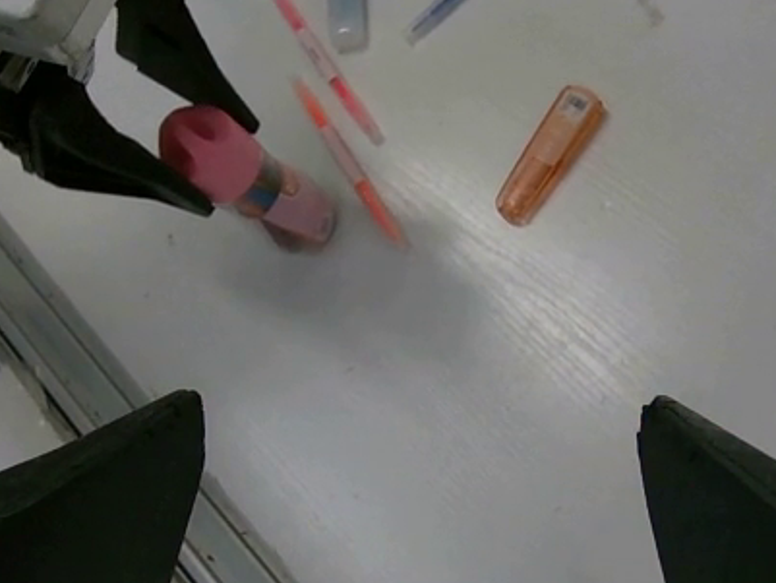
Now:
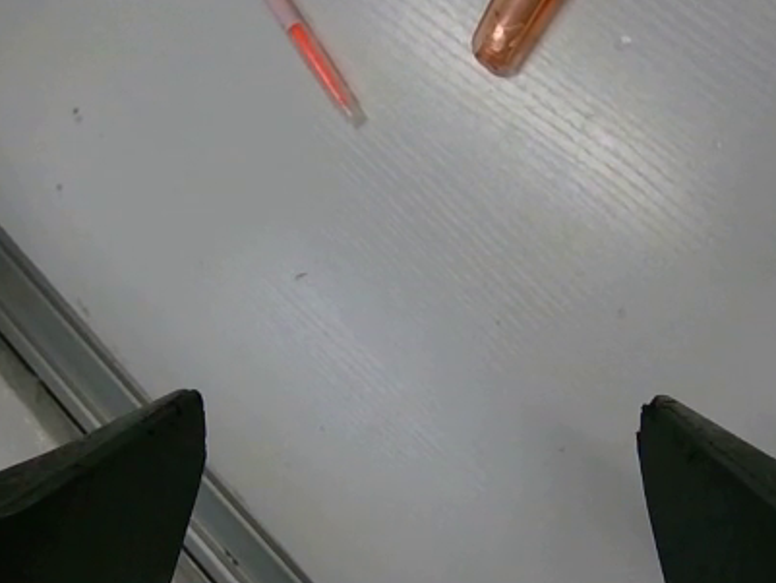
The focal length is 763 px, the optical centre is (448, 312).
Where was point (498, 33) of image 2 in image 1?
[515, 195]
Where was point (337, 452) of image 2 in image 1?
[368, 515]
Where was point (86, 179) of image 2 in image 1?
[170, 289]
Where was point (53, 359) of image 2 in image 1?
hidden
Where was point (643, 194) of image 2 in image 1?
[620, 312]
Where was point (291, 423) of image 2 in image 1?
[329, 491]
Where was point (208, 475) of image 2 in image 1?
[249, 538]
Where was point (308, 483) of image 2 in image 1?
[340, 543]
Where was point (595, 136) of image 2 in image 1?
[585, 270]
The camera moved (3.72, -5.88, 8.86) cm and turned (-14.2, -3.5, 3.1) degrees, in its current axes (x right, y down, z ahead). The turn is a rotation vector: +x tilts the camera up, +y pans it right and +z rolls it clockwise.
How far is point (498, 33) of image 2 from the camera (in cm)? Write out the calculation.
Same point in image 1: (515, 195)
Lens distortion: small
Corrected for the turn = (515, 195) rotated by (14.2, 3.5, -3.1) degrees = (557, -17)
Parallax in x = 557 - 498 = 59 px
Pixels from centre = 557 - 448 = 109 px
Depth = (focal length * move right - pixels from centre * move ahead) / parallax = (763 * 3.72 - 109 * 8.86) / 59 = (2838.36 - 965.74) / 59 = 1872.62 / 59 = 31.7 cm
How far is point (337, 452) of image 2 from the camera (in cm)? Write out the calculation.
Same point in image 1: (368, 515)
Lens distortion: small
Corrected for the turn = (368, 515) rotated by (14.2, 3.5, -3.1) degrees = (423, 324)
Parallax in y = 324 - 452 = -128 px
Pixels from centre = 324 - 312 = 12 px
Depth = (focal length * move down - pixels from centre * move ahead) / parallax = (763 * (-5.88) - 12 * 8.86) / (-128) = (-4486.44 - 106.32) / (-128) = -4592.76 / (-128) = 35.9 cm
